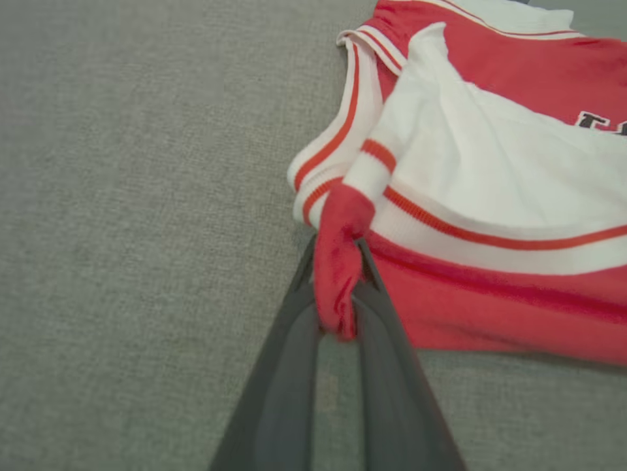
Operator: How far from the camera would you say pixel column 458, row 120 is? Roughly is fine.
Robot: 13 cm
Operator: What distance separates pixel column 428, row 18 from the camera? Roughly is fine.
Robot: 21 cm
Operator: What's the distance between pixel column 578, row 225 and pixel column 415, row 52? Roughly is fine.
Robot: 10 cm
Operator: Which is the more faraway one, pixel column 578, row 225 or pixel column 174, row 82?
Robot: pixel column 174, row 82
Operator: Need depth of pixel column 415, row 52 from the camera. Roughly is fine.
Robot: 15 cm
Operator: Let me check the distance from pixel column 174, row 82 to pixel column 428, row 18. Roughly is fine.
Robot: 17 cm
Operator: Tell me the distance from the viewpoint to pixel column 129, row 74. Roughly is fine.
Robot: 17 cm
